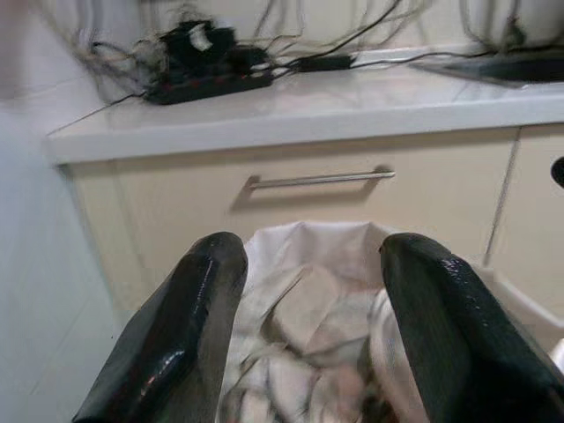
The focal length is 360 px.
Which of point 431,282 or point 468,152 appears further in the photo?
point 468,152

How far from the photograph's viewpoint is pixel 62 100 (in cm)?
47.2

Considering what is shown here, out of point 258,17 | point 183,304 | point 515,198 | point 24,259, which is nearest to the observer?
point 183,304

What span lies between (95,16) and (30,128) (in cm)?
25.1

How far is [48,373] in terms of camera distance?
40.0 centimetres

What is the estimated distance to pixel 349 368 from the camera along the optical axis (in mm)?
371

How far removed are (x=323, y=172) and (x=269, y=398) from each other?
279mm

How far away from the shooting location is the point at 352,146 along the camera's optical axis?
1.539 ft

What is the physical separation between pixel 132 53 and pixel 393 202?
547mm

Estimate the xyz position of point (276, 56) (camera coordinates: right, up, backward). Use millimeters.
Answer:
(-19, 371, -851)

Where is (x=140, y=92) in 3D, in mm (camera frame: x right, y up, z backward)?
(-261, 218, -650)

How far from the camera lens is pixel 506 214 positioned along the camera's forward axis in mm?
536

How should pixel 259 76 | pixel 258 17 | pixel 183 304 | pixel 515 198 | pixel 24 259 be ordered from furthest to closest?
1. pixel 258 17
2. pixel 259 76
3. pixel 515 198
4. pixel 24 259
5. pixel 183 304

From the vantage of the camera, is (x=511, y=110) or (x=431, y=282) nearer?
(x=431, y=282)

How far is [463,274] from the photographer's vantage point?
0.235 ft

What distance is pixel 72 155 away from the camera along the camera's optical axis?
0.44 meters

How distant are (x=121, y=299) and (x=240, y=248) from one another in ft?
1.73

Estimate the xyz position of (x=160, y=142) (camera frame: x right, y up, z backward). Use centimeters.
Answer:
(-15.1, 8.6, -43.7)

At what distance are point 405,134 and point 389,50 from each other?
503mm

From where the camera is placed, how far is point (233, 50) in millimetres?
676

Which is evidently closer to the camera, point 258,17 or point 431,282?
point 431,282

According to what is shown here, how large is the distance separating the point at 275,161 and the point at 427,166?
0.21 m

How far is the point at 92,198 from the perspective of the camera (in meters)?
0.48
